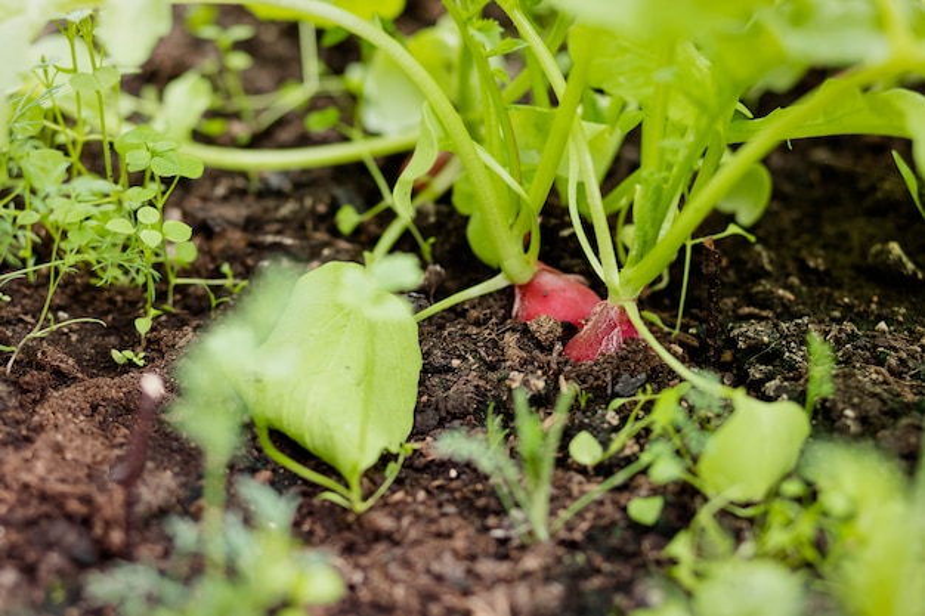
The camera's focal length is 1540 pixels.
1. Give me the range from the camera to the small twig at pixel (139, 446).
325 millimeters
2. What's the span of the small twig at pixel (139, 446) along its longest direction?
39 millimeters
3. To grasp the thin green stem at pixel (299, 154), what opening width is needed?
5 millimeters
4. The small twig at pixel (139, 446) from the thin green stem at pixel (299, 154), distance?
153 millimeters
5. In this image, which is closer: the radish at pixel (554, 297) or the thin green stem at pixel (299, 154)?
the radish
